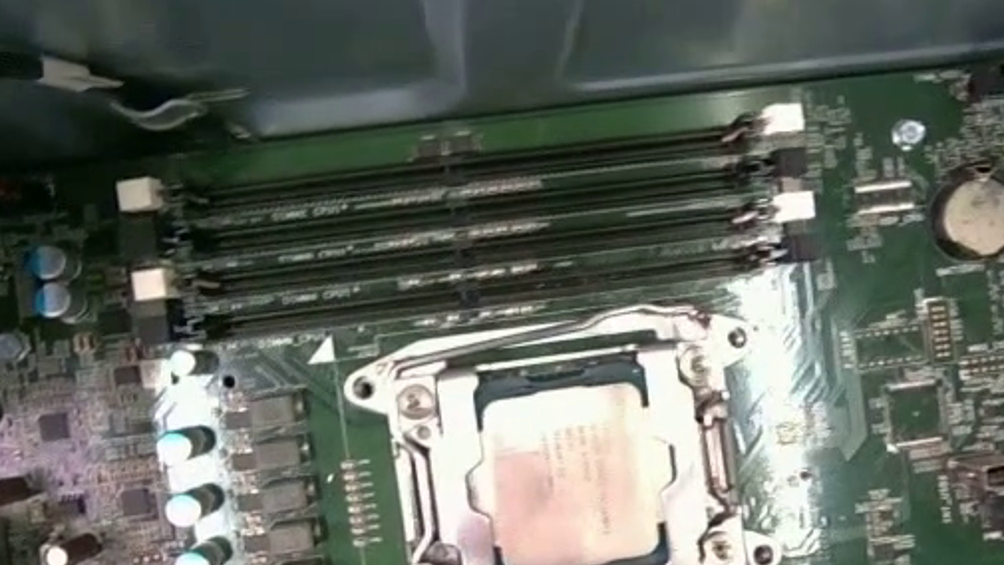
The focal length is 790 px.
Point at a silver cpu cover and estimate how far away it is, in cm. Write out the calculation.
Pixel: (565, 468)
Edges: (402, 495), (731, 448)
Size in pixels = √((731 - 402)² + (495 - 448)²) = 332 px
True size ≈ 8.1 cm
Depth = focal length × true size / size in pixels = 790 × 8.1 / 332 = 19.3 cm
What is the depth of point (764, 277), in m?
0.20
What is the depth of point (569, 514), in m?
0.19
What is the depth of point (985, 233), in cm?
19.9
